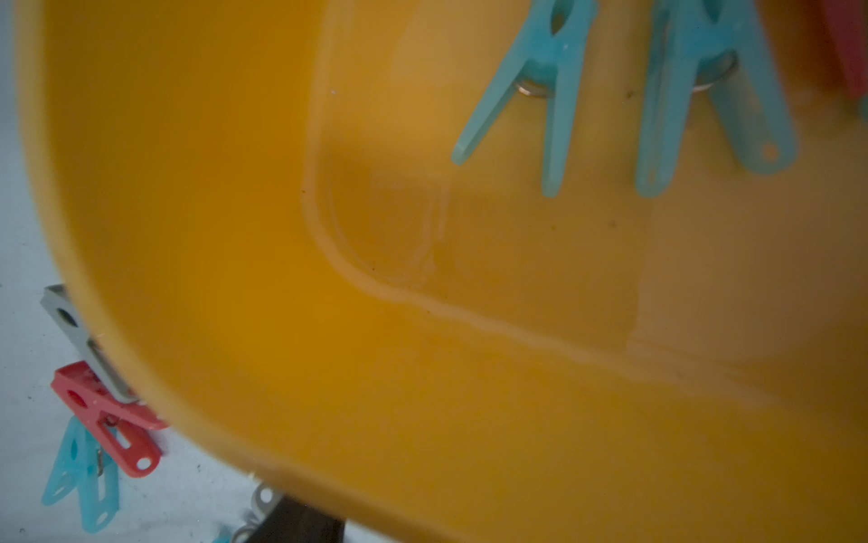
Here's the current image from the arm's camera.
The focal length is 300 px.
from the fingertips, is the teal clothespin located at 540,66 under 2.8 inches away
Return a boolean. false
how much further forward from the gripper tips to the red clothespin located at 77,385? ~1.3 inches
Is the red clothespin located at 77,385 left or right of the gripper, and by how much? 5.9 inches to the left
